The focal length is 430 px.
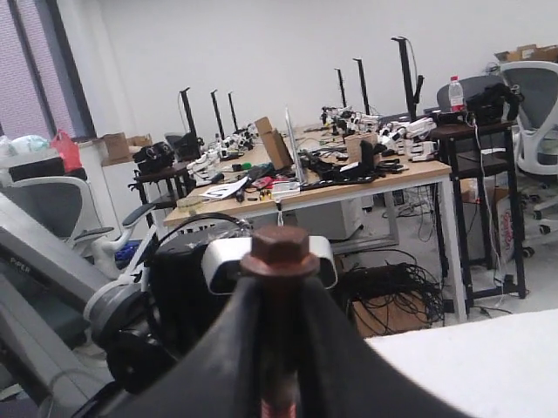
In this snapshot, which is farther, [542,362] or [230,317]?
[542,362]

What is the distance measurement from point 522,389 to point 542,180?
2.09 m

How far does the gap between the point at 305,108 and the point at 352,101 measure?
0.45 meters

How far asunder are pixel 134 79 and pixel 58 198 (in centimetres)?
219.9

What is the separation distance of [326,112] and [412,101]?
175.3 centimetres

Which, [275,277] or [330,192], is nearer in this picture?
[275,277]

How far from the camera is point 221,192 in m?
2.16

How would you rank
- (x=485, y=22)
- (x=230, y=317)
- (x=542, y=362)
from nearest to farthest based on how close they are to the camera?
(x=230, y=317) < (x=542, y=362) < (x=485, y=22)

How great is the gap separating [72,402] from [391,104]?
12.948 ft

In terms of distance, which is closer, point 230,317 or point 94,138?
point 230,317

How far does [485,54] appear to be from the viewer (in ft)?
12.90

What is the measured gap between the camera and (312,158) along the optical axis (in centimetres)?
229.3

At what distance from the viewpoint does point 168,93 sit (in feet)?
13.74

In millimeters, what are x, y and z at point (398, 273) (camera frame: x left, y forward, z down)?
(-574, 2057, 404)

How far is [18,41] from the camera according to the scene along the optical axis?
3.94 metres

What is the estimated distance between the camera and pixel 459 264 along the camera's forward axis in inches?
74.87

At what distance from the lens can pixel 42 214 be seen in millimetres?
2398

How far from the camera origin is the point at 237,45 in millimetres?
4018

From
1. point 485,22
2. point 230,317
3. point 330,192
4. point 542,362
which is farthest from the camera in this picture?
point 485,22

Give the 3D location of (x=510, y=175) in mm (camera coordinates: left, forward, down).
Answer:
(-1112, 2072, -66)

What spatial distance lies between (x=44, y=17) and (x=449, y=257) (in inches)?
160.44

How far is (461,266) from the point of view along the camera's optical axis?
204.2 centimetres

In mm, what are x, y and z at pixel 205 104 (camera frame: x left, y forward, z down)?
(720, 4149, -826)
